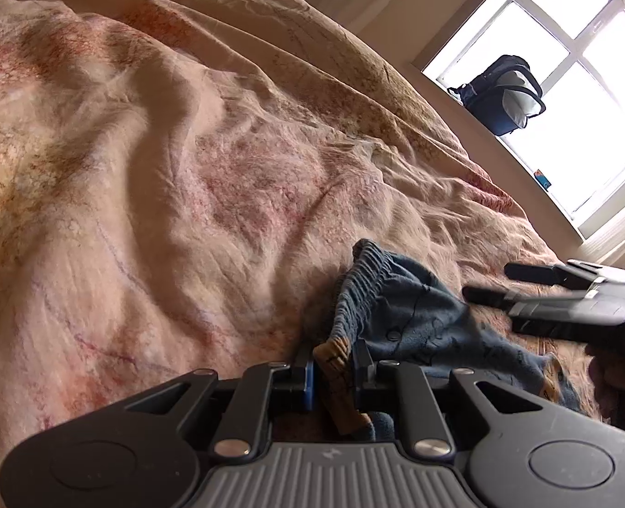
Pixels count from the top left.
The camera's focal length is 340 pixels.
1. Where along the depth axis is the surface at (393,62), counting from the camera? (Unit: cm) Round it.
about 149 cm
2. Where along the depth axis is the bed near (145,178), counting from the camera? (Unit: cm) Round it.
about 16 cm
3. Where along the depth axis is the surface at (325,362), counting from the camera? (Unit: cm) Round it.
about 12 cm
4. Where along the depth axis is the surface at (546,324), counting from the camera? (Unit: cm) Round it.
about 17 cm
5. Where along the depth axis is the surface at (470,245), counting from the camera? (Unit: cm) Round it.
about 35 cm
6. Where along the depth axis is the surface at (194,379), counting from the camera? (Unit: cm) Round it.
about 9 cm
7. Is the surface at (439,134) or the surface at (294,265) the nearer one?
the surface at (294,265)
